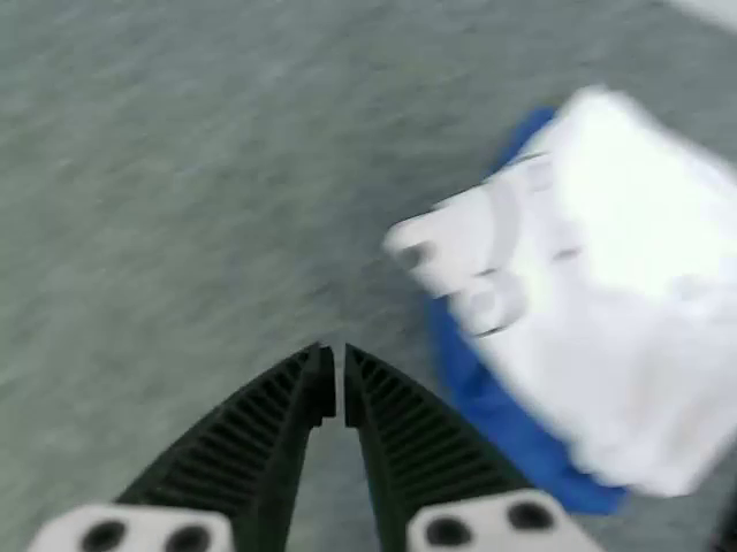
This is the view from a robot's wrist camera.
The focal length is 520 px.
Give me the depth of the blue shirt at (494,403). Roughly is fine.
24 cm.
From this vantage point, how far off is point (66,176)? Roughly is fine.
30 cm.
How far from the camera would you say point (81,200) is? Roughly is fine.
30 cm.
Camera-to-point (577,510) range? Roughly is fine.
24 cm.
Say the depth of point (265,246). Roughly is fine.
28 cm.
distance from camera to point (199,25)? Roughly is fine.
32 cm.
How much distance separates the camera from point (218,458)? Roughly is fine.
9 cm.
